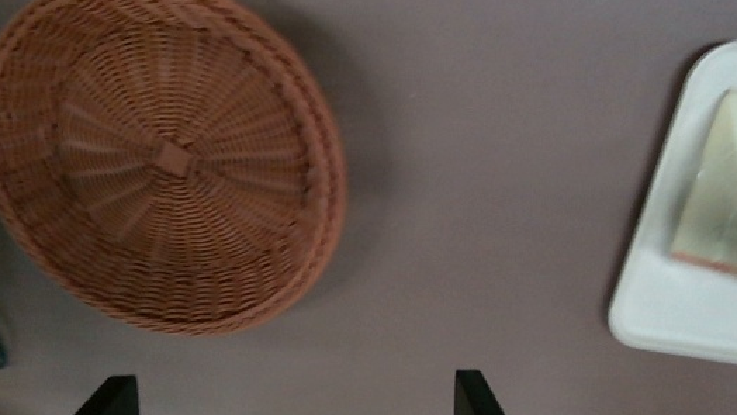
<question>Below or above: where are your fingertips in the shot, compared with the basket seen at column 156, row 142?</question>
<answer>The fingertips appear below the basket seen at column 156, row 142 in the shot.</answer>
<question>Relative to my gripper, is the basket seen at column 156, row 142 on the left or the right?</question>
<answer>Left, I think.</answer>
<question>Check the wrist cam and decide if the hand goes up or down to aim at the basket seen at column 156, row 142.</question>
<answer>Go up to aim at the basket seen at column 156, row 142.</answer>
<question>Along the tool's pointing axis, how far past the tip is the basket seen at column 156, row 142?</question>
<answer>29.8 centimetres more.</answer>
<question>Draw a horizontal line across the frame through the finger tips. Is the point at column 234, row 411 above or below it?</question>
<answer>The point at column 234, row 411 appears below the finger tips in the frame.</answer>
